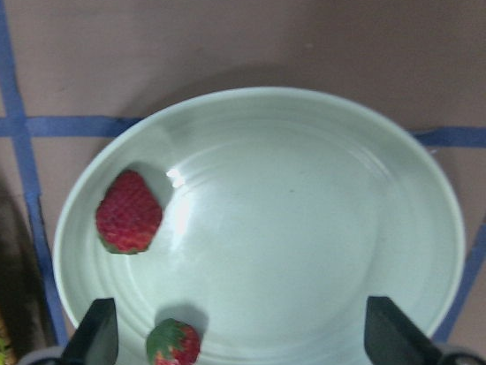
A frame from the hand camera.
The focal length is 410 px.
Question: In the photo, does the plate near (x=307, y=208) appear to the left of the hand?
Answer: no

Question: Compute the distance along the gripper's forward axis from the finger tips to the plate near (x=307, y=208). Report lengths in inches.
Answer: 2.0 inches

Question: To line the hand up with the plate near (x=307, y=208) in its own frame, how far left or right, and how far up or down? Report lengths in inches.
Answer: right by 1.4 inches, then up by 1.1 inches

